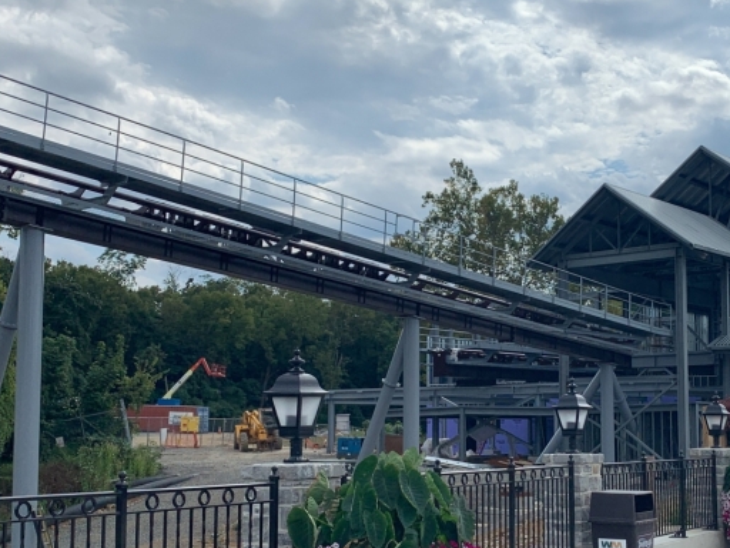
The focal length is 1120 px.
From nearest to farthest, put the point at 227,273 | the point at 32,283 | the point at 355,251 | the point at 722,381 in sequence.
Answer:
the point at 32,283 < the point at 227,273 < the point at 355,251 < the point at 722,381

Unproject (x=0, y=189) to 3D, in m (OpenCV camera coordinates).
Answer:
(-5.29, -1.22, 17.14)

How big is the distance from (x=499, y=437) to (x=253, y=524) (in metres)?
42.5

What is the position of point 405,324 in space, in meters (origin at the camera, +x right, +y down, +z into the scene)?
(0.93, 1.15, 25.37)

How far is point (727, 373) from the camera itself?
41.3m

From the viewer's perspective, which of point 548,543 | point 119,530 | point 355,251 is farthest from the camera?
point 355,251

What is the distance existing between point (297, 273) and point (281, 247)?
342 cm

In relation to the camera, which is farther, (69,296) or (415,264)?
(69,296)

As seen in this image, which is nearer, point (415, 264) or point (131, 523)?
point (131, 523)

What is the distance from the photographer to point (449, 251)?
67040mm

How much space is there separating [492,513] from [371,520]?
12.4 feet

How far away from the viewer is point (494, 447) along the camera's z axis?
48.8 metres

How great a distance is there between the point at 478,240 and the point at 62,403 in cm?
3036

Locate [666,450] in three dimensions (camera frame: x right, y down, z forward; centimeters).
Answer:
(1183, 691, 4265)

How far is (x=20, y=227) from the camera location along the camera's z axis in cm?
1714

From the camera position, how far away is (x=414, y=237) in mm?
67516

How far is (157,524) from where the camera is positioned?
88.6ft

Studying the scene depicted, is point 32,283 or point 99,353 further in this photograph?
point 99,353

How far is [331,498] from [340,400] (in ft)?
128

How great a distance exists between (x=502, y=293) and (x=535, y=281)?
10.2 meters

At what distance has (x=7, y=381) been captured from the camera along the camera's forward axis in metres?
35.2

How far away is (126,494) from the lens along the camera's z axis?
21.5ft

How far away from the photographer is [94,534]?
26691mm
